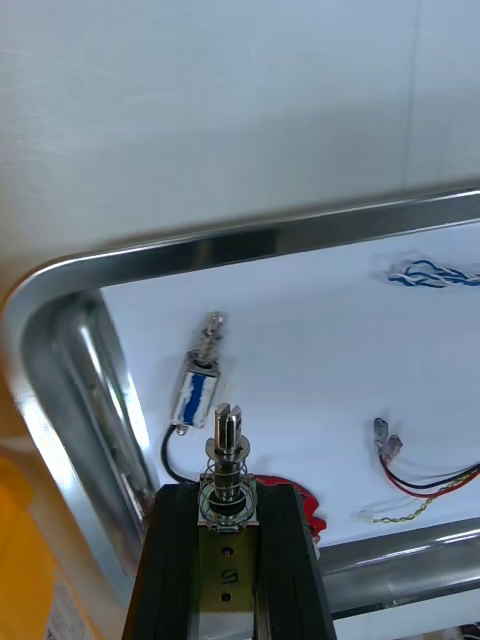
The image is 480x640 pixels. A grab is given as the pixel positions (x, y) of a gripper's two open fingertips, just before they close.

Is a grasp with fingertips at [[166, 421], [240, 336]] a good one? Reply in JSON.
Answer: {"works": true}

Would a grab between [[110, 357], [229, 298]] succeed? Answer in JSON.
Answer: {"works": false, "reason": "misses"}

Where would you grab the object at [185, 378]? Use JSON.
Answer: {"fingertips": [[156, 364], [238, 381]]}

